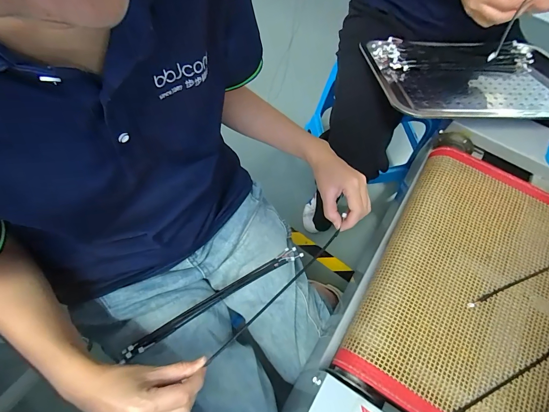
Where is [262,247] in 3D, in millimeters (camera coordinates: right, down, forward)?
(-20, 69, 505)

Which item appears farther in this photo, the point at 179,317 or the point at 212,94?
the point at 179,317

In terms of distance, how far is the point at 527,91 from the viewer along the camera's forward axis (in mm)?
575

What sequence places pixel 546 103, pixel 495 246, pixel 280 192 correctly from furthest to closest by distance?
pixel 280 192, pixel 546 103, pixel 495 246

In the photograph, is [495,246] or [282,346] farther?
[282,346]

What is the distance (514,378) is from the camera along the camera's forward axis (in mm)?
369

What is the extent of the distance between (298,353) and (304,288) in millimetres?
105

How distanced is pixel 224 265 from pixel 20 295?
24.9cm

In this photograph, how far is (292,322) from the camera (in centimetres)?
50.5

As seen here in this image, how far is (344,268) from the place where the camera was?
102.8 centimetres

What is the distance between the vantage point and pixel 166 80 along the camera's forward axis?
12.05 inches

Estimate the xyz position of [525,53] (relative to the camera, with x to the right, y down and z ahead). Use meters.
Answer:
(0.524, -0.319, 0.637)

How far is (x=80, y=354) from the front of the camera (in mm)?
308

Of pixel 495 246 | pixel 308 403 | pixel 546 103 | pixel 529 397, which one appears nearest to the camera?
pixel 529 397

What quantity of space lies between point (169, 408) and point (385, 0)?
2.716 ft

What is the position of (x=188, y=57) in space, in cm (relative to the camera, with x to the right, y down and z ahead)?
(-8.7, -14.9, 30.6)

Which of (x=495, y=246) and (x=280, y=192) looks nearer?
(x=495, y=246)

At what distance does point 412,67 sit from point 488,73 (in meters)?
0.157

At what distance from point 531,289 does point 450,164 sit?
210 mm

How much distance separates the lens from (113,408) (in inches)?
10.81

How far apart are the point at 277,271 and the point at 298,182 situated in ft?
2.211

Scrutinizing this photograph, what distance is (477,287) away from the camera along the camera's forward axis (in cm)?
41.8

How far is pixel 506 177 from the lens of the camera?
48.8cm
